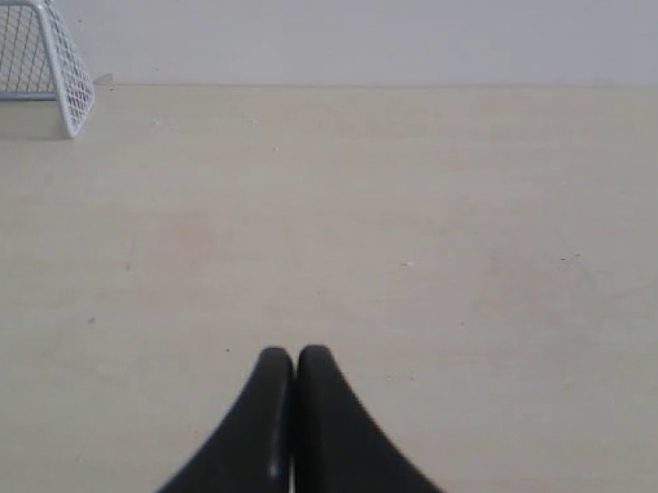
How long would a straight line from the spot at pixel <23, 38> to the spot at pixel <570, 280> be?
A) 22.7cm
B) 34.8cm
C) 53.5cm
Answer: C) 53.5cm
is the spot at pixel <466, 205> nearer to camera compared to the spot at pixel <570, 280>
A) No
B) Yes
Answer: A) No
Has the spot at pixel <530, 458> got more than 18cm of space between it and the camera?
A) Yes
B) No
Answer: A) Yes
